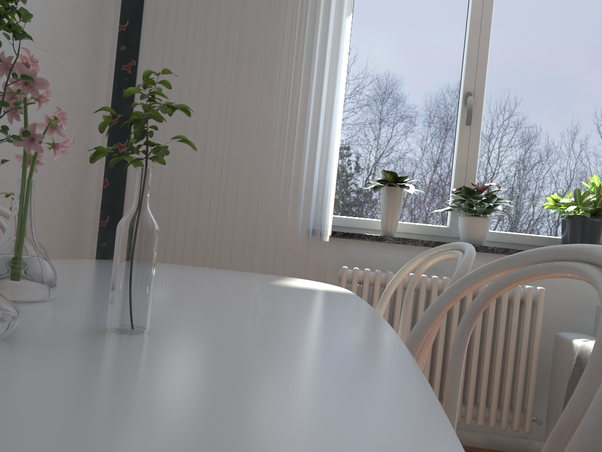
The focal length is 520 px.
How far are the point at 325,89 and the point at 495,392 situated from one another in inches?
60.8

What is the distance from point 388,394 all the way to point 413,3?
272 cm

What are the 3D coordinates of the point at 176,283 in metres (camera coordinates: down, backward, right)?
(0.10, -1.09, -0.26)

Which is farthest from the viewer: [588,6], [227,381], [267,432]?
[588,6]

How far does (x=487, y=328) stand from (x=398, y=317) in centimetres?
38

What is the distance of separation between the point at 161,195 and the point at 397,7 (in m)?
1.57

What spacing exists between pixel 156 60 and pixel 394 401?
8.07 feet

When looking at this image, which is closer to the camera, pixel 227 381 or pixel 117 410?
pixel 117 410

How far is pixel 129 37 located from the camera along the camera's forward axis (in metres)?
2.66

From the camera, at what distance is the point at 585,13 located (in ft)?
8.71

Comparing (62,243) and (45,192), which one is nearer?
(45,192)

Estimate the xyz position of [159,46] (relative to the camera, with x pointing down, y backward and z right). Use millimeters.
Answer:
(-919, -2547, -694)

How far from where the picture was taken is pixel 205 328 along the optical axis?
65 cm

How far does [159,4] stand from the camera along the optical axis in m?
2.53

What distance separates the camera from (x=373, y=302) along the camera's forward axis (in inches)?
89.9

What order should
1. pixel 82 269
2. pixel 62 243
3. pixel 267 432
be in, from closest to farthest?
1. pixel 267 432
2. pixel 82 269
3. pixel 62 243

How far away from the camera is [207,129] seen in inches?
98.7

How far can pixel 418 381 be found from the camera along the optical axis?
50cm

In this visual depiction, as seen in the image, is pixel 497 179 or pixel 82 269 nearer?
pixel 82 269

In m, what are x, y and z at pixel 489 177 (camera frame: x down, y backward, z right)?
(-0.30, -2.70, 0.97)

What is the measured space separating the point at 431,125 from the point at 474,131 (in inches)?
8.7

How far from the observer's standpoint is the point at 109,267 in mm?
1290

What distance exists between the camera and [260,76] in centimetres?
251
